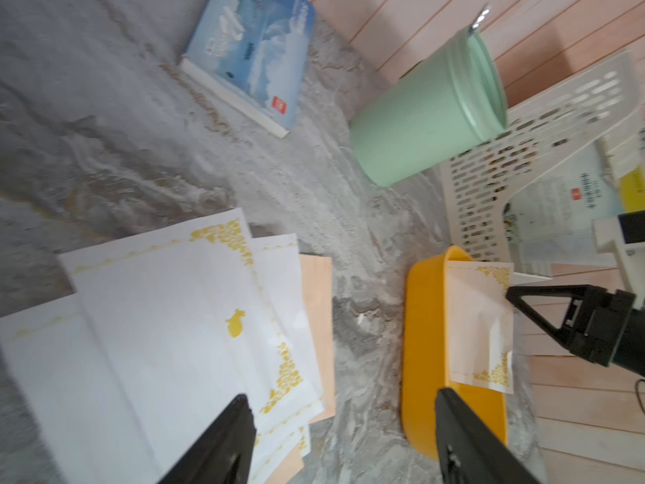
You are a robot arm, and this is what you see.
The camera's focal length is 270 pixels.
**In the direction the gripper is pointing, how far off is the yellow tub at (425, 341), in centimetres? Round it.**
16

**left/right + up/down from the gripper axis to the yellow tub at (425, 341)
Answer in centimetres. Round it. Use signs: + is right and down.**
(9, 13)

